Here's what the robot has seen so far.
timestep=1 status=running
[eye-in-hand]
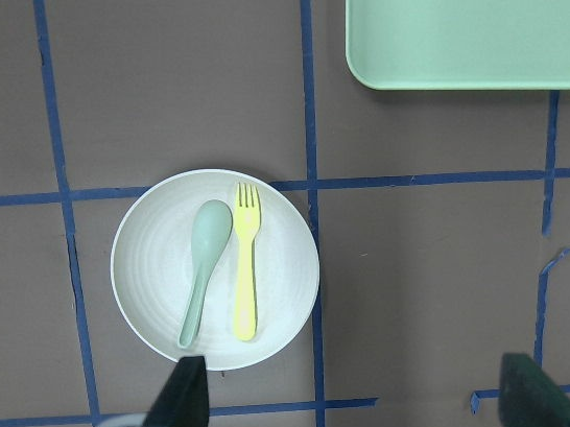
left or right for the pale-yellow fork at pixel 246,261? My answer: left.
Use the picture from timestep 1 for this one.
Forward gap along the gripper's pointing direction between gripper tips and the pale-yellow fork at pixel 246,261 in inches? 12.5 inches along the approach axis.
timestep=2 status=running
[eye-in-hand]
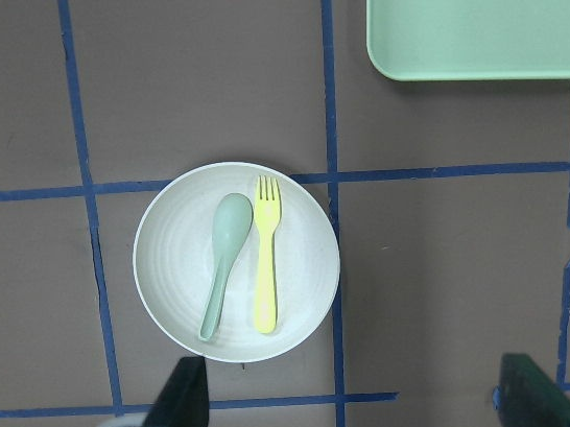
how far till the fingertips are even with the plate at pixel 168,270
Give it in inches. 12.8 inches more.
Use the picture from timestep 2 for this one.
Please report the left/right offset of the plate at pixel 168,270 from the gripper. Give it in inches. About 6.6 inches left.
